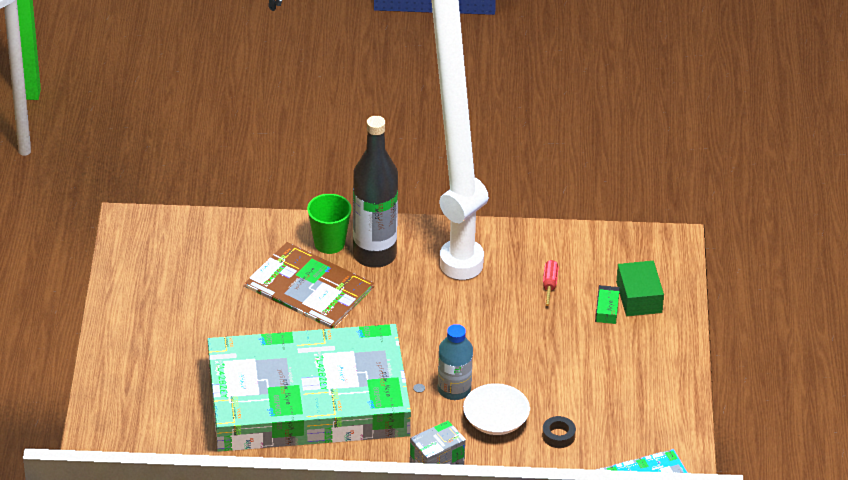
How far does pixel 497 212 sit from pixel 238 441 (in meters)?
1.77

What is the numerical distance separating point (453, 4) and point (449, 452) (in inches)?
28.29

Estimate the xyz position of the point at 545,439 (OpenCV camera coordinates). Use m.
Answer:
(0.198, 0.325, 4.921)

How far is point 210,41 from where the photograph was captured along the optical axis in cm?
696.1

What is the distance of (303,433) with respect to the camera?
16.059 feet

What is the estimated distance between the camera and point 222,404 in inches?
192.74

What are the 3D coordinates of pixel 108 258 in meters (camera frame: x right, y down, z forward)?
(-0.546, 0.032, 5.226)

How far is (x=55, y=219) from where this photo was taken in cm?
651.2

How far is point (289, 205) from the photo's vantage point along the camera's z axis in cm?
655.8

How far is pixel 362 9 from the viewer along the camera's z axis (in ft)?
23.15

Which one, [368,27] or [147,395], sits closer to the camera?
[147,395]

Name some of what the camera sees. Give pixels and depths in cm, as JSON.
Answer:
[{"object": "box", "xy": [640, 288], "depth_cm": 513.0}, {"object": "bowl", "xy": [496, 409], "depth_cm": 497.4}]

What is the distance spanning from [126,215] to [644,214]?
1602 millimetres

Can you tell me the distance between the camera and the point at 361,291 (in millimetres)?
5164

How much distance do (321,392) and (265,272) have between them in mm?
352

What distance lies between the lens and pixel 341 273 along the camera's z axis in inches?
204.56

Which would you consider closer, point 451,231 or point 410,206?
point 451,231

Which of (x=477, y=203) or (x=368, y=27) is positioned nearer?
(x=477, y=203)
